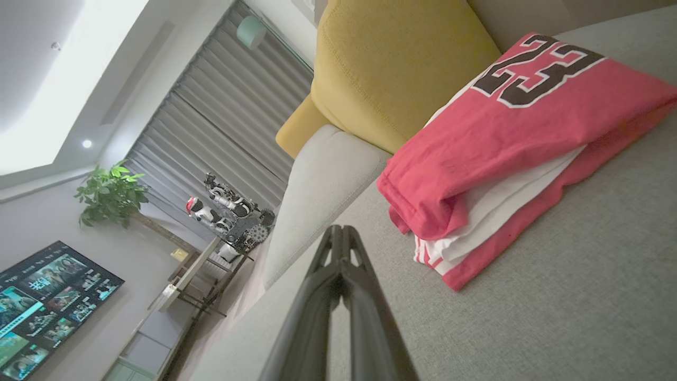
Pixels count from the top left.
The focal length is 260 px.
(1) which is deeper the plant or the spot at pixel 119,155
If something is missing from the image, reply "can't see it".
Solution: spot at pixel 119,155
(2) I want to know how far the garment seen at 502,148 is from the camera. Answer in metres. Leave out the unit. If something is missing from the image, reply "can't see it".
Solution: 0.21
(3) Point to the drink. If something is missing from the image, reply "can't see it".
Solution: can't see it
